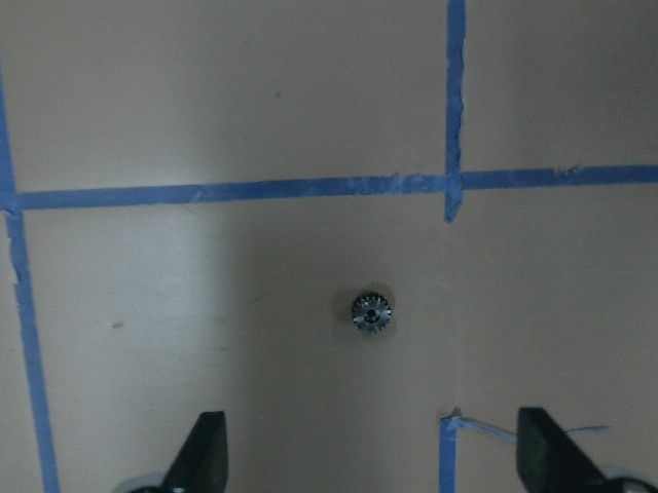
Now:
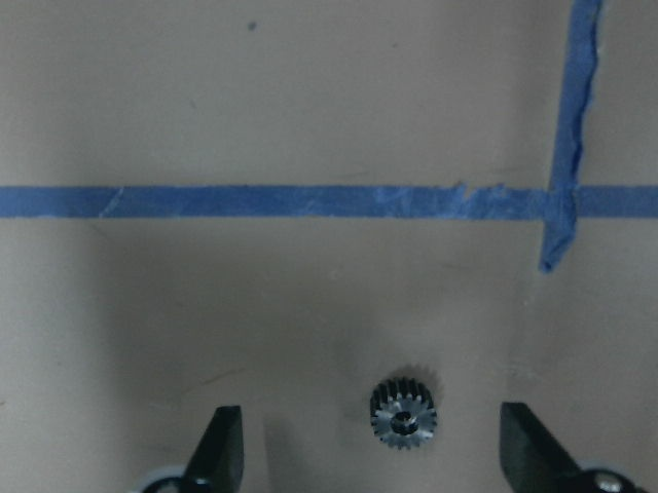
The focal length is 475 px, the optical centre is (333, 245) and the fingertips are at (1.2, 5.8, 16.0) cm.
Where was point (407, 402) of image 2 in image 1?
[372, 301]
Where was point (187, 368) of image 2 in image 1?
[240, 293]
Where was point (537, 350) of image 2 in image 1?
[449, 271]
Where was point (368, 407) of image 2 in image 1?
[350, 312]
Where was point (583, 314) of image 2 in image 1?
[473, 248]
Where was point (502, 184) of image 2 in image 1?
[418, 173]
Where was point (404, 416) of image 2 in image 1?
[371, 313]
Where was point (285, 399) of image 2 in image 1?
[300, 310]
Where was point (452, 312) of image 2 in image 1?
[397, 249]
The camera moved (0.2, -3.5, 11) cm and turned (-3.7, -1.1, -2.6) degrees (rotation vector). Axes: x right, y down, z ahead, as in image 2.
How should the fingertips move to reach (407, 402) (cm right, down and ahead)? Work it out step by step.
Same point in image 1: (372, 301)
Lens distortion: small
Without the rotation = (372, 301) rotated by (3.7, 1.1, 2.6) degrees = (379, 272)
Shift in y = 272 - 402 = -130 px
Pixels from centre = 272 - 245 = 27 px
Depth = (focal length * move down - pixels from centre * move ahead) / shift = (475 * (-3.5) - 27 * 11) / (-130) = (-1662.5 - 297) / (-130) = -1959.5 / (-130) = 15.1 cm
Right of the camera = (x - centre x) * depth / focal length = (407 - 333) * 15.1 / 475 = 2.4 cm
Down from the camera = (y - centre y) * depth / focal length = (402 - 245) * 15.1 / 475 = 5.0 cm
Offset = (right, down, depth) - fingertips = (2.4, 5.0, 15.1) - (1.2, 5.8, 16.0) = (1.2, -0.8, -0.9) cm
Would the fingertips close on that exact spot? yes
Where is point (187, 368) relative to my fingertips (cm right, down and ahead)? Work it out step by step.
Same point in image 1: (240, 293)
Lens distortion: small
Without the rotation = (240, 293) rotated by (3.7, 1.1, 2.6) degrees = (248, 258)
Shift in y = 258 - 368 = -110 px
Pixels from centre = 258 - 245 = 13 px
Depth = (focal length * move down - pixels from centre * move ahead) / shift = (475 * (-3.5) - 13 * 11) / (-110) = (-1662.5 - 143) / (-110) = -1805.5 / (-110) = 16.4 cm
Right of the camera = (x - centre x) * depth / focal length = (187 - 333) * 16.4 / 475 = -5.0 cm
Down from the camera = (y - centre y) * depth / focal length = (368 - 245) * 16.4 / 475 = 4.2 cm
Offset = (right, down, depth) - fingertips = (-5.0, 4.2, 16.4) - (1.2, 5.8, 16.0) = (-6.2, -1.6, 0.4) cm
Would the fingertips close on that exact spot? no
